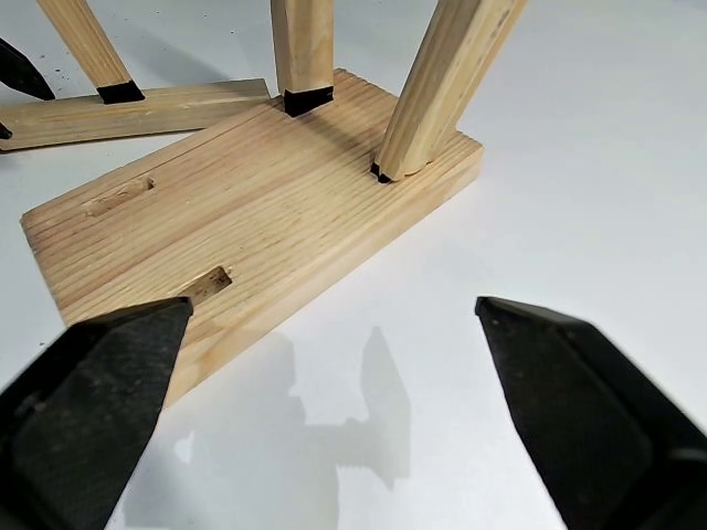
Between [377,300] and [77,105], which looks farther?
[77,105]

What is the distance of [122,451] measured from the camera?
6.8 centimetres

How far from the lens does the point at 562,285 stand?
0.574 ft

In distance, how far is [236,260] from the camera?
0.516 ft

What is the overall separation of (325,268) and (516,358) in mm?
102

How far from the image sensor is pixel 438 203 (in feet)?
0.662

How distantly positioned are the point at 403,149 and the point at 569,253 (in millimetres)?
108

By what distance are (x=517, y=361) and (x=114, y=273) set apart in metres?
0.167

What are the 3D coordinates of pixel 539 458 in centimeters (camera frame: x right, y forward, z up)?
(4.1, 7.2, -3.7)

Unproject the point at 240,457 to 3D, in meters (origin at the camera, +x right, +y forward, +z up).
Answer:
(-0.044, 0.137, -0.071)

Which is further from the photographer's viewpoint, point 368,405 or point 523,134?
point 523,134

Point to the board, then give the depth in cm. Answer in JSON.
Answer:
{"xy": [255, 211], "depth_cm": 17.3}

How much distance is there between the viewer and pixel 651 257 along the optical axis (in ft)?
0.598

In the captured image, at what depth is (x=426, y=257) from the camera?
187 mm

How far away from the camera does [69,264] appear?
0.158 meters

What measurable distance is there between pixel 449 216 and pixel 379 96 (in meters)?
0.098

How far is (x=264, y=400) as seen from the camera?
0.489ft
